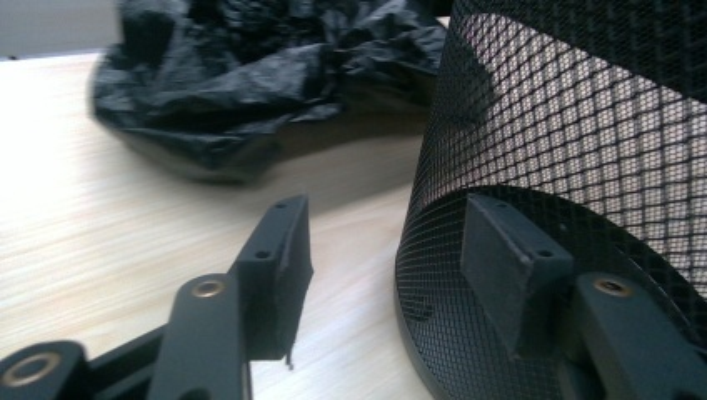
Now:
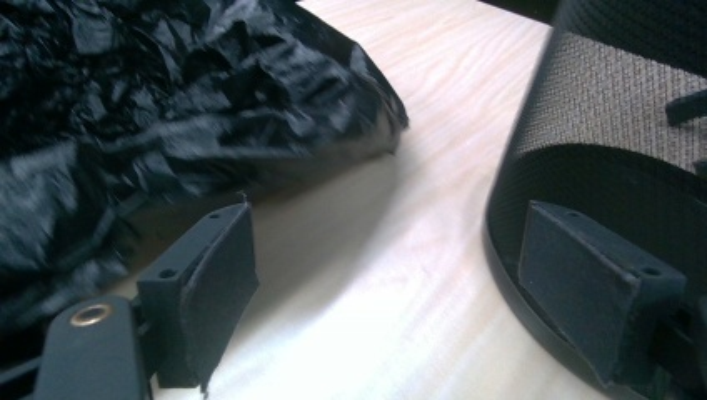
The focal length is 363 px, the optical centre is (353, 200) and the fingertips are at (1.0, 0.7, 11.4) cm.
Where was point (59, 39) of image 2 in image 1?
[280, 5]
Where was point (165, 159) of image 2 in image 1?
[370, 60]
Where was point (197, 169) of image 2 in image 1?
[387, 71]
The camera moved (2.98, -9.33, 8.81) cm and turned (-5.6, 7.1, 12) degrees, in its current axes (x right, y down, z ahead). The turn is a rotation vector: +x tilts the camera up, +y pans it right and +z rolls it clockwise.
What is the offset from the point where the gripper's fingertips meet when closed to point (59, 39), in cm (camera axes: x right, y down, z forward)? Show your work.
Same point in image 1: (280, 5)
Lens distortion: small
With the camera's turn undone = (280, 5) rotated by (5.6, -7.1, -12) degrees = (178, -26)
Parallax in x = 178 − 59 = 119 px
Pixels from centre = 178 − 353 = -175 px
Depth = (focal length × move right − pixels from centre × move ahead) ÷ parallax = (363 × 2.98 − (-175) × 8.81) ÷ 119 = (1081.74 − (-1541.75)) ÷ 119 = 2623.49 ÷ 119 = 22.0 cm
Right of the camera ≈ -18.0 cm
Down from the camera ≈ -9.9 cm
From the fingertips = (right, down, depth) − fingertips = (-18.0, -9.9, 22.0) − (1.0, 0.7, 11.4) = (-19.0, -10.6, 10.6) cm
If I closed now, would that point be between the fingertips? no
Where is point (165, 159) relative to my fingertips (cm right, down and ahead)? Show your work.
Same point in image 1: (370, 60)
Lens distortion: small
With the camera's turn undone = (370, 60) rotated by (5.6, -7.1, -12) degrees = (290, 21)
Parallax in y = 21 − 159 = -138 px
Pixels from centre = 21 − 200 = -179 px
Depth = (focal length × move down − pixels from centre × move ahead) ÷ parallax = (363 × (-9.33) − (-179) × 8.81) ÷ (-138) = (-3386.79 − (-1576.99)) ÷ (-138) = -1809.8 ÷ (-138) = 13.1 cm
Right of the camera = (x − centre x) × depth ÷ focal length = (165 − 353) × 13.1 ÷ 363 = -6.8 cm
Down from the camera = (y − centre y) × depth ÷ focal length = (159 − 200) × 13.1 ÷ 363 = -1.5 cm
From the fingertips = (right, down, depth) − fingertips = (-6.8, -1.5, 13.1) − (1.0, 0.7, 11.4) = (-7.8, -2.2, 1.7) cm
If I closed now, would that point be between the fingertips? no
